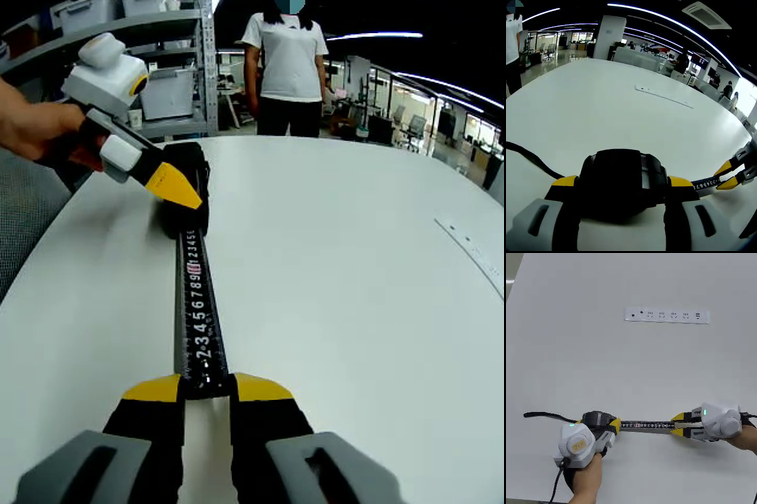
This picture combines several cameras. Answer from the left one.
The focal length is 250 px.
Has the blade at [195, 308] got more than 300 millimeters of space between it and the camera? no
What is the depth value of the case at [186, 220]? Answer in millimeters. 233 millimeters
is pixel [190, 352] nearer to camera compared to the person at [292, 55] yes
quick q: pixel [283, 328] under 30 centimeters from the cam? yes
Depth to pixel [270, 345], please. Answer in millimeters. 163 millimeters
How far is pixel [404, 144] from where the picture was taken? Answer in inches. 162.4 inches
